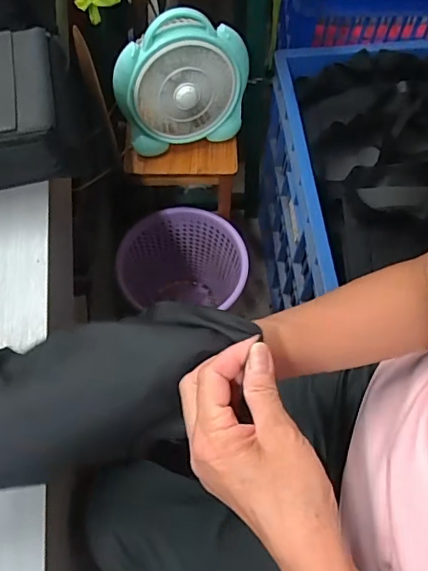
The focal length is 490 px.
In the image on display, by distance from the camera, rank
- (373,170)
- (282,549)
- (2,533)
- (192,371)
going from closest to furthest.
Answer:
1. (282,549)
2. (192,371)
3. (2,533)
4. (373,170)

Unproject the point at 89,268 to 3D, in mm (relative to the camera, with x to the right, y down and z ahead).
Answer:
(-331, -44, 1239)

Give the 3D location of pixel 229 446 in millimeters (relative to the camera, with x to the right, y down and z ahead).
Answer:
(7, 91, 279)

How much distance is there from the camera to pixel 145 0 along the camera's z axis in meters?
1.252

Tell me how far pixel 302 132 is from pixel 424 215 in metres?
0.248

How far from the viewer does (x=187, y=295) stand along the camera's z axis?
4.258 ft

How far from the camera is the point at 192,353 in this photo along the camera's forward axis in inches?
13.22

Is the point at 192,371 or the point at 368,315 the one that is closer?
the point at 192,371

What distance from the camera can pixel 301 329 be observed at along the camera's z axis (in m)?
0.381

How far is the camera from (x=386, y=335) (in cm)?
40.8

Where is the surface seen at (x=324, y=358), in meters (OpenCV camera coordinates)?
(0.086, 0.059, 0.402)

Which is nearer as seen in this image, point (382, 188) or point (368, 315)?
point (368, 315)

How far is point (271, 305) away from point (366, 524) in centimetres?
88.2

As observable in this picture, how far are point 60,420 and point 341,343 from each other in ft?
0.727

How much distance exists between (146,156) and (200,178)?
0.372 feet

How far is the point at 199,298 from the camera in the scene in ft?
4.287

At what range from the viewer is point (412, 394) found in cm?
43.3

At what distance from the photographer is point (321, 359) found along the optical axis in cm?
40.2

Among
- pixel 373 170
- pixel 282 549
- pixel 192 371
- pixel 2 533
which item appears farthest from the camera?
pixel 373 170

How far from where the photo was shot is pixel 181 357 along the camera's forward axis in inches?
13.16

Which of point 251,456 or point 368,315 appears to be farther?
point 368,315

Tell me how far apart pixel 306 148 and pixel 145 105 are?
0.295 meters

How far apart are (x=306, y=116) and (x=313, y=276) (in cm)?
30.0
